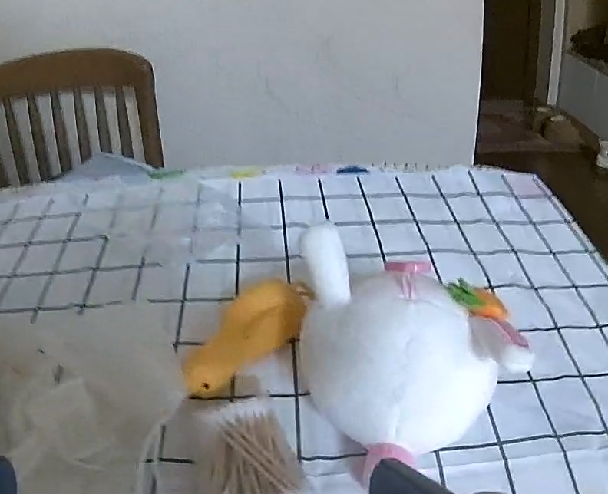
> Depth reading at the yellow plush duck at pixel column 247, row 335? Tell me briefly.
About 0.345 m.
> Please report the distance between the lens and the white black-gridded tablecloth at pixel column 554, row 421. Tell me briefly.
Close to 0.309 m.
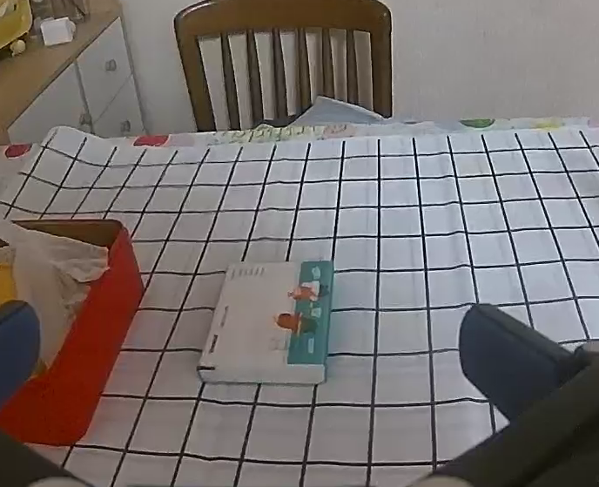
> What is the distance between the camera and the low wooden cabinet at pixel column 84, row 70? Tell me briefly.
Maybe 1.104 m.
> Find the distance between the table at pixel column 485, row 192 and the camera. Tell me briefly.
0.602 m or so.
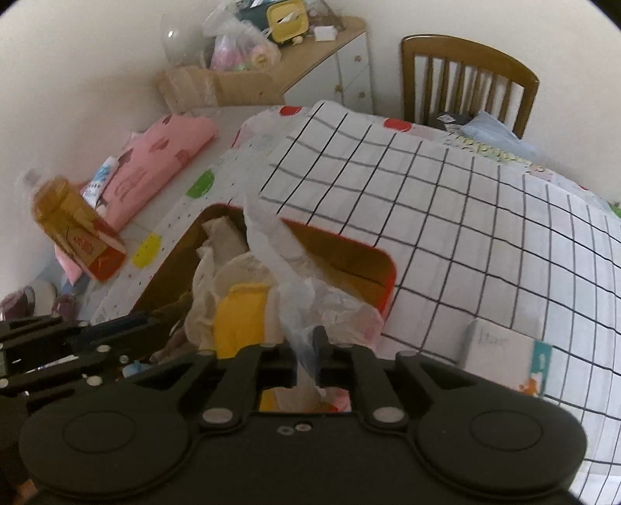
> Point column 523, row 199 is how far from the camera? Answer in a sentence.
Its depth is about 0.275 m.
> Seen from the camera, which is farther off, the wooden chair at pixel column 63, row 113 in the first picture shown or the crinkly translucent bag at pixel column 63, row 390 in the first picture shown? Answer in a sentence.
The more distant is the wooden chair.
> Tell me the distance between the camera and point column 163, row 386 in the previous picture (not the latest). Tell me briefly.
Depth: 0.442 m.
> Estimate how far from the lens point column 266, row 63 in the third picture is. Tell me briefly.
Maybe 0.529 m.
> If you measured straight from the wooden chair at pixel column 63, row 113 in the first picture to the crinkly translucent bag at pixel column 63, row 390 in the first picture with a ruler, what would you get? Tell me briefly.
About 1.017 m apart.
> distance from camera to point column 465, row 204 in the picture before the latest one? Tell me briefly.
Around 0.588 m.
